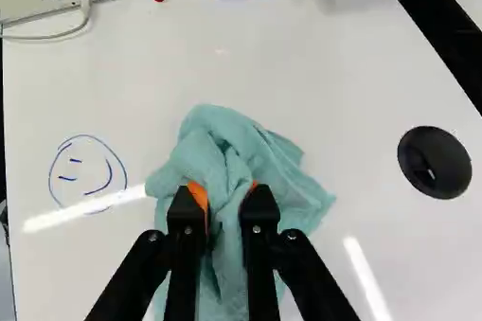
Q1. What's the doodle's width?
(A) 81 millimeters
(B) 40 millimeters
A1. A

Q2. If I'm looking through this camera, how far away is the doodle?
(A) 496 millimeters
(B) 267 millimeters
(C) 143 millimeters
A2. B

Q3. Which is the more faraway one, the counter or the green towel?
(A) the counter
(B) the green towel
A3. A

